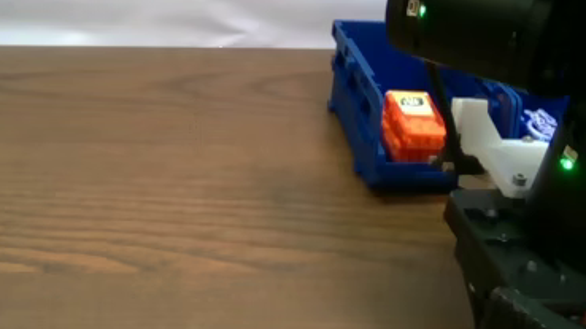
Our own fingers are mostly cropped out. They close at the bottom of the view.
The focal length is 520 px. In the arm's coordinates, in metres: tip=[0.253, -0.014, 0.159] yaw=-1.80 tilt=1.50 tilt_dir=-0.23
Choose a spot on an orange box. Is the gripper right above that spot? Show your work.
Orange box: at (412, 119)
Spot straight below the gripper: below the picture
Offset right in the picture ≈ 0.130 m
Offset up in the picture ≈ 0.287 m
Picture right, in the arm's axes = (cos(yaw), sin(yaw)) = (cos(-1.80), sin(-1.80)) = (-0.227, -0.974)
Picture up, in the arm's axes = (-sin(yaw), cos(yaw)) = (0.974, -0.227)
Move = offset right × picture right + offset up × picture up = 0.130 × (-0.227, -0.974) + 0.287 × (0.974, -0.227) = (0.250, -0.192) m
Goal = tip + move = (0.253, -0.014) + (0.250, -0.192) = (0.503, -0.206) m
Distance to move = √(0.250² + (-0.192)²) = 0.315 m
Lined up (within 0.02 m)? 0.315 ≥ 0.02, so no
